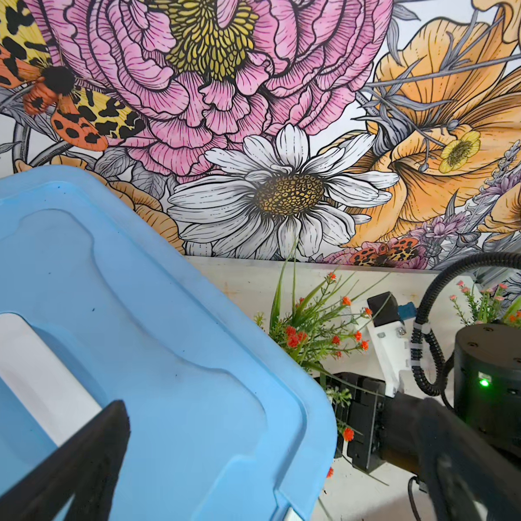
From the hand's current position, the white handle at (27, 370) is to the left.
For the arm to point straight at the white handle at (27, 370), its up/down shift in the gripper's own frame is 5 cm down.
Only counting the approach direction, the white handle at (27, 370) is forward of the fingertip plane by 6 cm.
